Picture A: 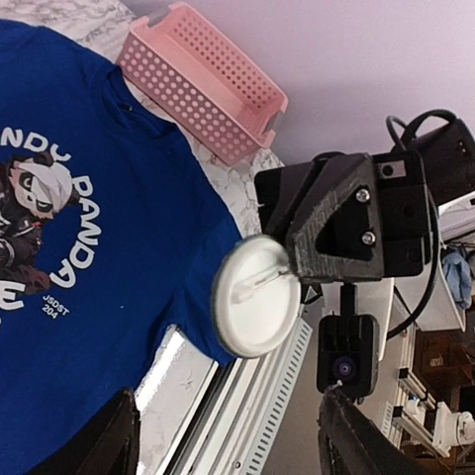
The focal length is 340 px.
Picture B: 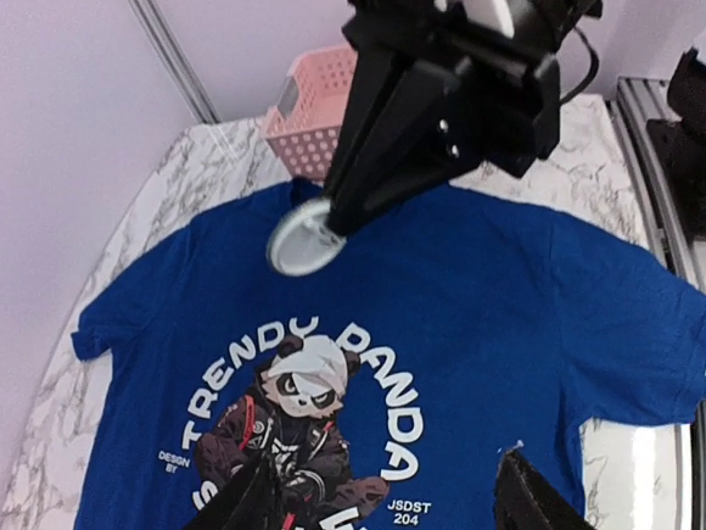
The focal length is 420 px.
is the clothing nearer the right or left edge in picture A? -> left
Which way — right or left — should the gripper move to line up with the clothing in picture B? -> right
